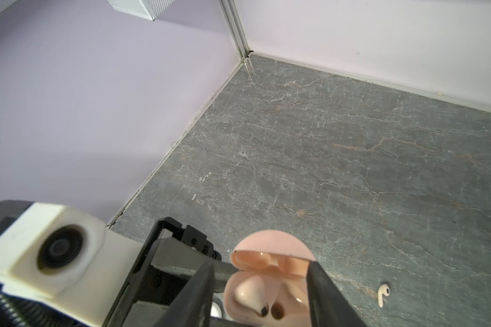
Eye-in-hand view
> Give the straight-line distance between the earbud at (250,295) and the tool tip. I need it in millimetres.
10 millimetres
